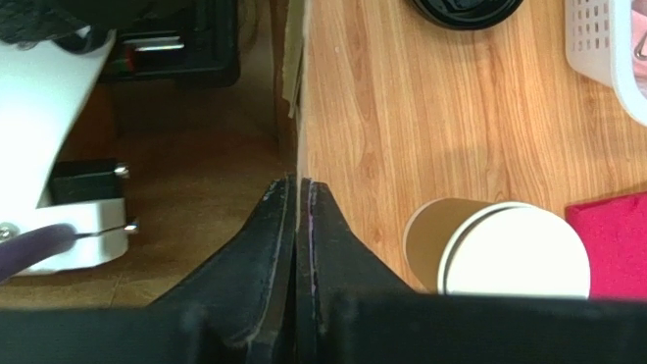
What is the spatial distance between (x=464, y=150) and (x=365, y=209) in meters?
0.085

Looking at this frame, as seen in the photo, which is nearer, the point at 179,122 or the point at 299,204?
the point at 299,204

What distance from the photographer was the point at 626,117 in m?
0.494

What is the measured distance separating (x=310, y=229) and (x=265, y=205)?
1.9 centimetres

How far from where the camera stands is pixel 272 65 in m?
0.405

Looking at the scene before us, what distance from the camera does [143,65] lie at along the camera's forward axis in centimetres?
19.4

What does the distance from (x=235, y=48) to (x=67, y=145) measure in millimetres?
60

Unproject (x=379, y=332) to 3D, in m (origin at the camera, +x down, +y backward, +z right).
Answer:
(0.008, -0.035, 0.003)

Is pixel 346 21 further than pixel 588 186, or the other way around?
pixel 588 186

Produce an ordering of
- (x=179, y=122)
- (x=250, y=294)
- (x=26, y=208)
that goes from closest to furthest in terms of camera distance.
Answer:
(x=250, y=294), (x=26, y=208), (x=179, y=122)

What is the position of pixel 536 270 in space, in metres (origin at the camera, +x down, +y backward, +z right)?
(0.049, -0.366, 0.119)

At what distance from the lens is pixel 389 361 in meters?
0.034

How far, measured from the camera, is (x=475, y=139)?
463mm

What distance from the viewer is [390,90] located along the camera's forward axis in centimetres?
44.2

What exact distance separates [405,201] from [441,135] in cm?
5.4

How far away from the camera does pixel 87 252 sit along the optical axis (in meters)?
0.164

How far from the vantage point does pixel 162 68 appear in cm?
19.5

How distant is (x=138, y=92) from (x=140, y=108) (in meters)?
0.010

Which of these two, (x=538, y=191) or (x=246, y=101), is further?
(x=538, y=191)

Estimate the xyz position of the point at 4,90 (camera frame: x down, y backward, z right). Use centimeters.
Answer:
(-2.5, -16.6, -8.7)

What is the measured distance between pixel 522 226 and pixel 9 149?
0.282 meters

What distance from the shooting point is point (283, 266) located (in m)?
0.095

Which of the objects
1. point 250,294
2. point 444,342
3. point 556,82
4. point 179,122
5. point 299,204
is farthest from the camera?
point 556,82
